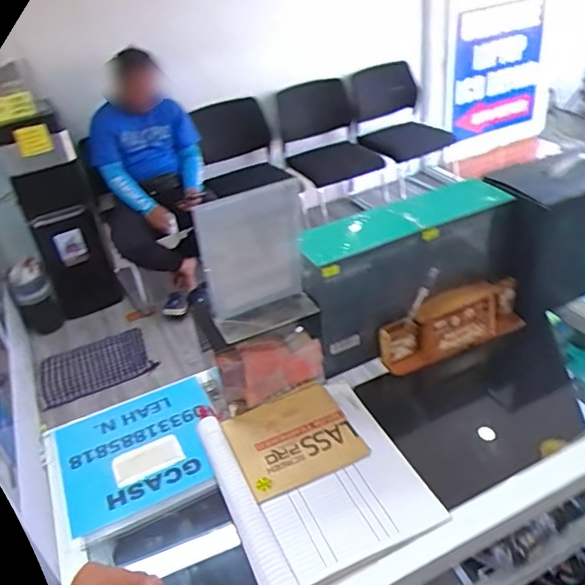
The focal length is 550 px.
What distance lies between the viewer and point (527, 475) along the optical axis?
64.1 centimetres

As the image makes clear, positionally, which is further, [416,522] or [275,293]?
[275,293]

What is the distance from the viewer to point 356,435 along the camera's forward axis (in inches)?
27.55

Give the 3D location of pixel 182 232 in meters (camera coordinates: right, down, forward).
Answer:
(-0.554, -0.302, 2.757)

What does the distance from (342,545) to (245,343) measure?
0.268 meters

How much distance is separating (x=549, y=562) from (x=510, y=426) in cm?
23.9

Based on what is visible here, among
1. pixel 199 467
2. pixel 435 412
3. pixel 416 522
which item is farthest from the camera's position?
pixel 435 412

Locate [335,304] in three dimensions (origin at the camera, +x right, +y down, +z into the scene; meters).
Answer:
(0.059, 0.017, 0.751)

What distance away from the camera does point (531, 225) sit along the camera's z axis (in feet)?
2.567

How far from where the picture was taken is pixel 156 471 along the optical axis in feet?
2.321

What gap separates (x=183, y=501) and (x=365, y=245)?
38.8 cm

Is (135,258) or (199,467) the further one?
(135,258)

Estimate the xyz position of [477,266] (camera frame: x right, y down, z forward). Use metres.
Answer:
(0.270, -0.038, 0.801)

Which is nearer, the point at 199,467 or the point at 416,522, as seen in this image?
the point at 416,522

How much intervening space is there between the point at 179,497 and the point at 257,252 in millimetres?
314

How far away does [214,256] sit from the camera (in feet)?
2.178

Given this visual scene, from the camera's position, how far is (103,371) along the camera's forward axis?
8.999 feet

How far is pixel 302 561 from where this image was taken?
0.564 m

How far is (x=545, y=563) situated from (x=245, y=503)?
47.0 cm

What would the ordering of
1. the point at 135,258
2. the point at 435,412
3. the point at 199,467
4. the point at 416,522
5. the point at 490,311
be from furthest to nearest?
the point at 135,258 > the point at 435,412 > the point at 490,311 > the point at 199,467 > the point at 416,522

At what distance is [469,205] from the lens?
2.476 feet

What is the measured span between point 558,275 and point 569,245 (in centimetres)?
5.2

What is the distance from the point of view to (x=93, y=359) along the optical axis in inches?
108.78
